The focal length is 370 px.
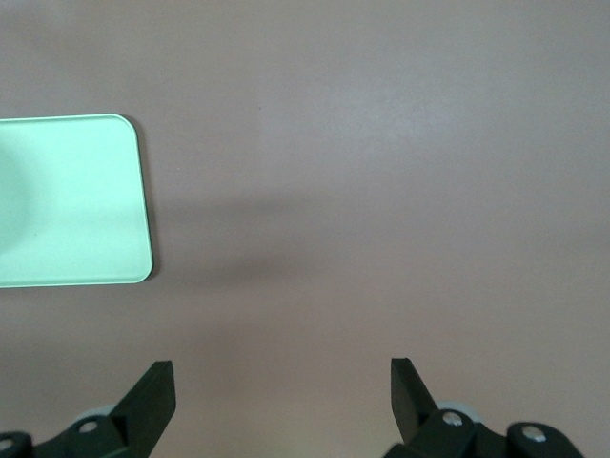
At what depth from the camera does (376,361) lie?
2.047ft

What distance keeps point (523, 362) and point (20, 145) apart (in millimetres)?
885

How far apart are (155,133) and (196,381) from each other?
0.42 m

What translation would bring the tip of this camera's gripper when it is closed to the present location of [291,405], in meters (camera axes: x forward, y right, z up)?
(0.481, -0.018, -0.246)

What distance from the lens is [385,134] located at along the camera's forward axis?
1.814ft

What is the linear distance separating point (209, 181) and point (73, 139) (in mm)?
217

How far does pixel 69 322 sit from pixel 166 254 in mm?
218

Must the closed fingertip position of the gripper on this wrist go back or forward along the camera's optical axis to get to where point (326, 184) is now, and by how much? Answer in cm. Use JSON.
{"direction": "forward", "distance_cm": 40.6}

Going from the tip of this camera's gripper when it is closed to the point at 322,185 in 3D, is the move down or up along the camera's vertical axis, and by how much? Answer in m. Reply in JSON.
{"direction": "up", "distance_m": 0.129}

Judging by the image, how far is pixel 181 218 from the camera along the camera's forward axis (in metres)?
0.59

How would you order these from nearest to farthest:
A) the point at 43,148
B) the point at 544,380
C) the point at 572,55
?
the point at 572,55 < the point at 43,148 < the point at 544,380

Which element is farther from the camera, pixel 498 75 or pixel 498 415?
pixel 498 415

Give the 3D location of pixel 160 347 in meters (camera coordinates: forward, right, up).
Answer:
(0.631, -0.252, -0.201)

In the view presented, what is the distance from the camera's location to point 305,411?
2.121 feet

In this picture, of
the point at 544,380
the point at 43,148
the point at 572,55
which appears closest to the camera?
the point at 572,55

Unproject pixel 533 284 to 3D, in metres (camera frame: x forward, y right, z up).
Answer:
(0.590, 0.364, -0.087)

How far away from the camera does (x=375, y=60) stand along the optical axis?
53.3cm

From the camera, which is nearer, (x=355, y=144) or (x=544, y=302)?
(x=355, y=144)

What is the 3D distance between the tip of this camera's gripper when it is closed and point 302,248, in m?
0.43

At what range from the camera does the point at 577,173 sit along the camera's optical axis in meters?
0.55

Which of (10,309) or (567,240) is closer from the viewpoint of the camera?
(567,240)

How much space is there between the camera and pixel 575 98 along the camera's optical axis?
1.752 ft

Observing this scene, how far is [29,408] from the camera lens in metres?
0.66

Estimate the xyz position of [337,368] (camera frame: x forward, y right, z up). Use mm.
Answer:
(629, 52, -236)

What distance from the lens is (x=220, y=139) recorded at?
0.56 m

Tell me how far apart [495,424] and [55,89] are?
0.90m

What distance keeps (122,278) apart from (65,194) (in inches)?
6.26
